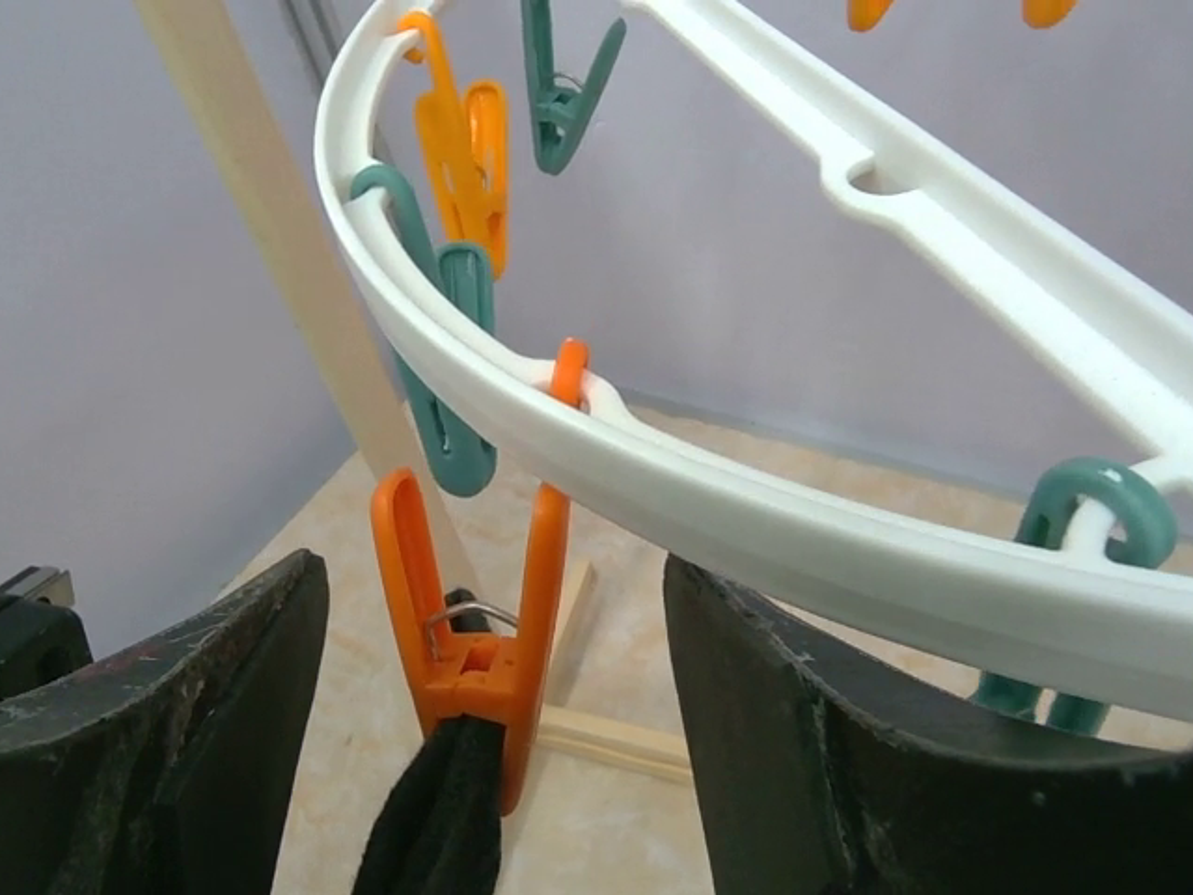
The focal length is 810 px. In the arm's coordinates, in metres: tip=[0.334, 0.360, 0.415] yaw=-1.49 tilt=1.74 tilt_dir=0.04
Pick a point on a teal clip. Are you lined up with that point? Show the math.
Teal clip: pixel (1046, 517)
Where the gripper would land, going straight down: (495, 564)
Gap right in the picture ~ 0.072 m
Gap up in the picture ~ -0.039 m, after correcting for the viewing angle (in raw pixels, the point is above the landing spot)
Picture right, in the arm's axes = (cos(yaw), sin(yaw)) = (cos(-1.49), sin(-1.49)) = (0.081, -0.997)
Picture up, in the arm's axes = (-sin(yaw), cos(yaw)) = (0.997, 0.081)
Move = gap right * picture right + gap up * picture up = 0.072 * (0.081, -0.997) + (-0.039) * (0.997, 0.081) = (-0.033, -0.075) m
New position = tip + move = (0.334, 0.360) + (-0.033, -0.075) = (0.301, 0.285) m
Distance to move = sqrt((-0.033)**2 + (-0.075)**2) = 0.082 m
Lined up (within 0.02 m)? 0.082 >= 0.02, so no
